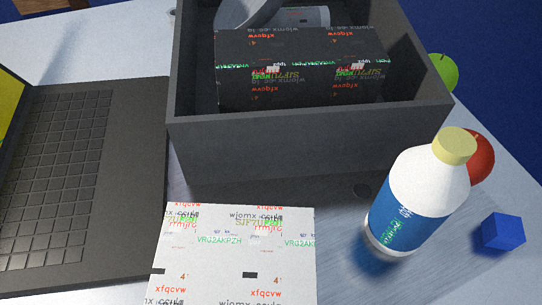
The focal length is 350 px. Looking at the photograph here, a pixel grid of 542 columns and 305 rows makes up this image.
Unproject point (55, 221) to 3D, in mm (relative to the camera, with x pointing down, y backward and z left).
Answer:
(79, -400, 247)

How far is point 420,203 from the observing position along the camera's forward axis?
0.983 feet

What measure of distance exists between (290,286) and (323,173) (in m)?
0.175

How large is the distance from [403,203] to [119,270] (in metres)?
0.296

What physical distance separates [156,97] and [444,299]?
451mm

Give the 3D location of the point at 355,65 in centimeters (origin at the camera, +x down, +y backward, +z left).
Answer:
(-9.4, -37.4, -9.0)

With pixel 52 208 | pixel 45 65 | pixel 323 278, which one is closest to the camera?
pixel 323 278

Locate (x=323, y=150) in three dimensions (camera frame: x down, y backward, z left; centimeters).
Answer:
(-0.2, -41.2, -6.2)

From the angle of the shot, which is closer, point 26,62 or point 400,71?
point 400,71

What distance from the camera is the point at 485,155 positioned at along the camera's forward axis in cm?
39.7

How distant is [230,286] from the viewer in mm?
313

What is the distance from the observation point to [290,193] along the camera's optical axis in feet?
1.435

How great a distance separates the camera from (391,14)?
0.482m

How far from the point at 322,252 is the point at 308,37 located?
24.3cm

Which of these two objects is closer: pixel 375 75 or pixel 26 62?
pixel 375 75

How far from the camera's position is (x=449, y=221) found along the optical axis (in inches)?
16.47

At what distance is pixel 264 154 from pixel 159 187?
0.451 ft

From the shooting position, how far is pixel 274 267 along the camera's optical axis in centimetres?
32.4

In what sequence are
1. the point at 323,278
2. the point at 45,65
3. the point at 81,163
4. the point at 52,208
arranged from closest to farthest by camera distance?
1. the point at 323,278
2. the point at 52,208
3. the point at 81,163
4. the point at 45,65

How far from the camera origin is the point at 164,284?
1.026ft

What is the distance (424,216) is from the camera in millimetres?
311

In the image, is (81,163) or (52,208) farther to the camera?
(81,163)

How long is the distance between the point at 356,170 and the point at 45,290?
0.377 meters
